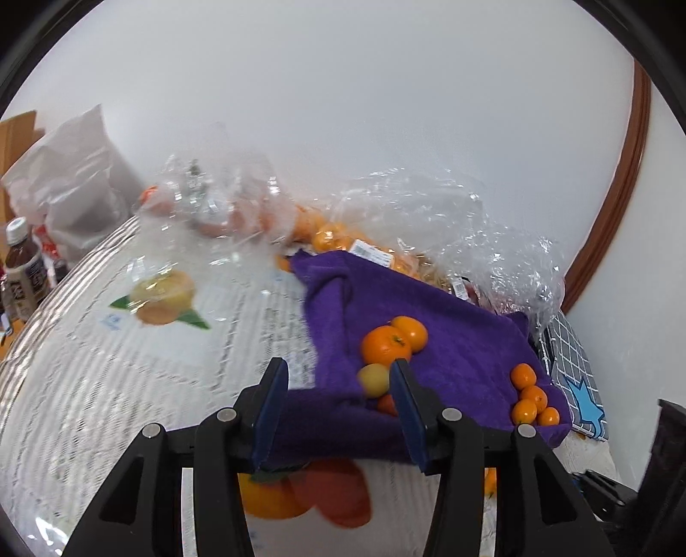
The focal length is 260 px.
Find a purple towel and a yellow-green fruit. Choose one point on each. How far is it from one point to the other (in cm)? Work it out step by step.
Purple towel: at (450, 326), depth ≈ 34.1 cm
Yellow-green fruit: at (374, 379), depth ≈ 18.3 cm
Difference across the image ≈ 13.0 cm
Depth difference = 34.1 - 18.3 = 15.8 cm
Straight-line distance = sqrt(difference across the image^2 + depth difference^2) = sqrt(13.0^2 + 15.8^2) = 20.5 cm
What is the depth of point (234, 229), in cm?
25.3
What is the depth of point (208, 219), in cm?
24.0
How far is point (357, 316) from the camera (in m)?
0.27
